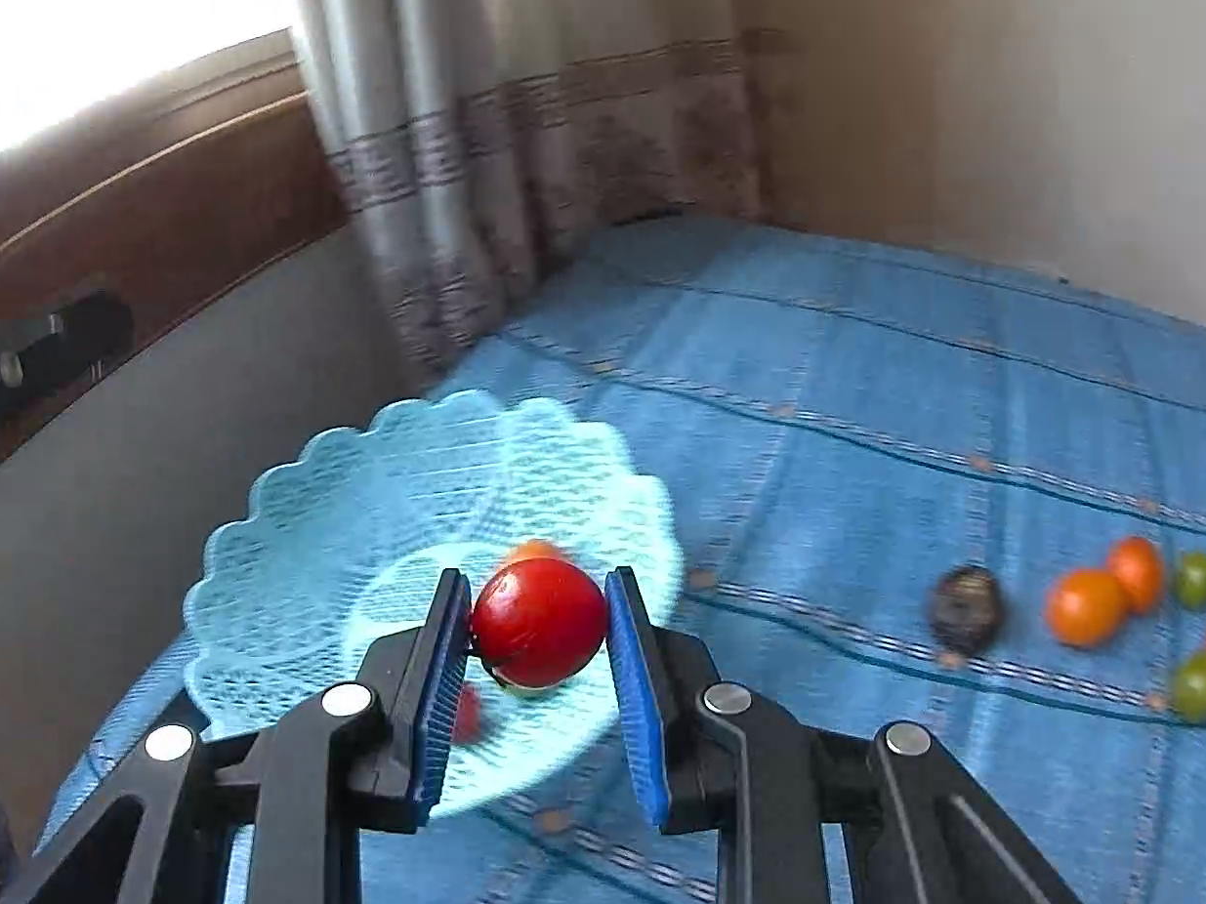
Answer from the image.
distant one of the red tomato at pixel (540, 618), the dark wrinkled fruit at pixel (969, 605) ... the dark wrinkled fruit
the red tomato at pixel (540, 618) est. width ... 27 mm
